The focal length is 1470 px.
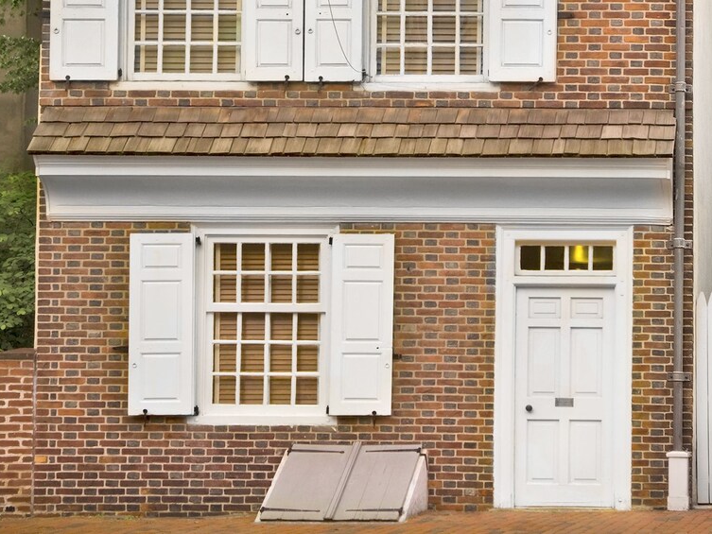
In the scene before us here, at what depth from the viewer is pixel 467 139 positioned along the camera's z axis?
41.2 ft

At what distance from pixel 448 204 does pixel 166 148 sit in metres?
2.47

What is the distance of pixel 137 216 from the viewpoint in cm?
1288

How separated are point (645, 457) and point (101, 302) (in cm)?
493

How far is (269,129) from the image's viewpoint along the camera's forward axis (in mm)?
12724

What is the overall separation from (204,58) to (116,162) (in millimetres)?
1295

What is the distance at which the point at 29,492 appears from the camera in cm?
1282

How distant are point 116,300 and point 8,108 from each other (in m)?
10.4

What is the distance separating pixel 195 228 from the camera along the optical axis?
12.9 m

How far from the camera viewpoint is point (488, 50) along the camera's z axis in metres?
12.9

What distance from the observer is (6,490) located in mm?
12794

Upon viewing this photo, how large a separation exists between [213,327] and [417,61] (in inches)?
117

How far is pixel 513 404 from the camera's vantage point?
42.0ft

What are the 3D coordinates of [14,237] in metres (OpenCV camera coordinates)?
(-3.56, -0.31, 15.31)

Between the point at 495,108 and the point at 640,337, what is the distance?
2.36m

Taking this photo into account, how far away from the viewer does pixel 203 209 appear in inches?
505

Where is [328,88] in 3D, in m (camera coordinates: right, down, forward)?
(-0.24, -1.58, 12.96)

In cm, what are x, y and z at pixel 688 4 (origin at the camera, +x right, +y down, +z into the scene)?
(291, -230, 1285)
